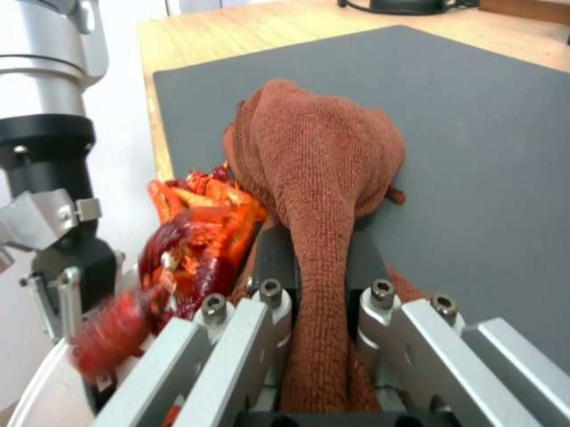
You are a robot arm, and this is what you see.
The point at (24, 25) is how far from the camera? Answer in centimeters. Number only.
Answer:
20.2
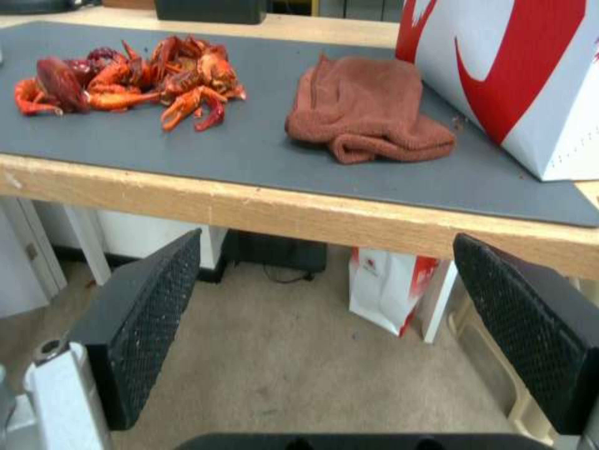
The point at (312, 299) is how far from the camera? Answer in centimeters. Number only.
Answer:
114.8
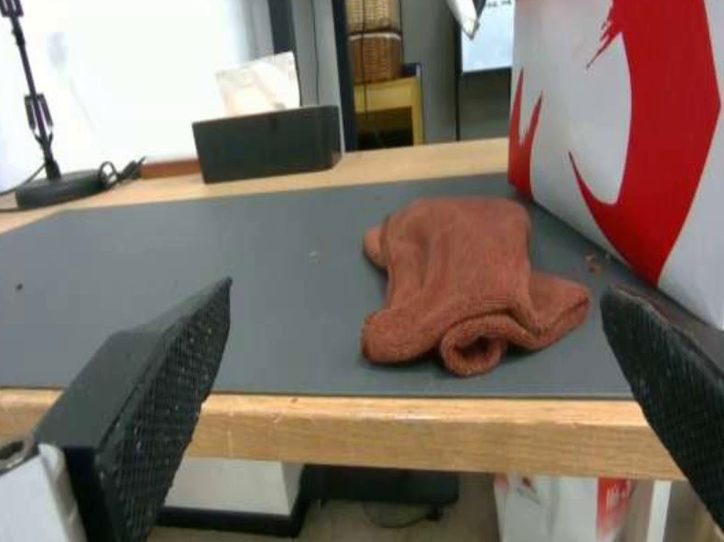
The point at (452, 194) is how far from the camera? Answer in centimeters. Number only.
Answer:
49.8
